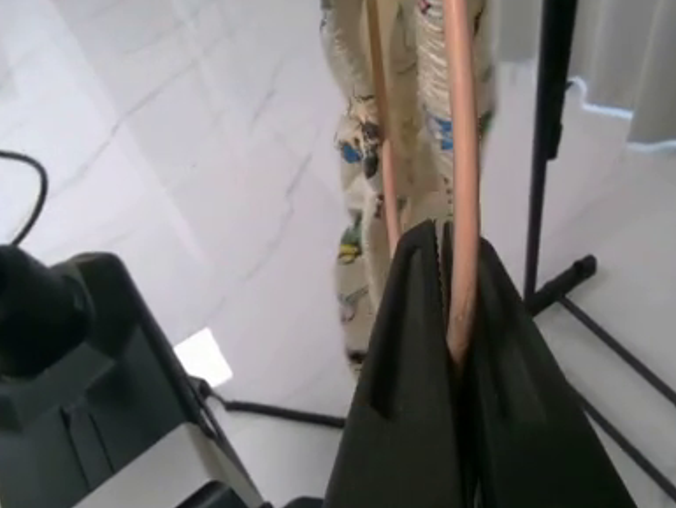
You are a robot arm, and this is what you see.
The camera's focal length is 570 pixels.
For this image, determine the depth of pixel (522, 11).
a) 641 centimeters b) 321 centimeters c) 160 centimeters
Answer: c
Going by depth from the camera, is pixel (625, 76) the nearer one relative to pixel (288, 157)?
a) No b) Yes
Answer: b
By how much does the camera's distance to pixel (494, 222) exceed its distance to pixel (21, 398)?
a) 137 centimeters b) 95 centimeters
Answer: b
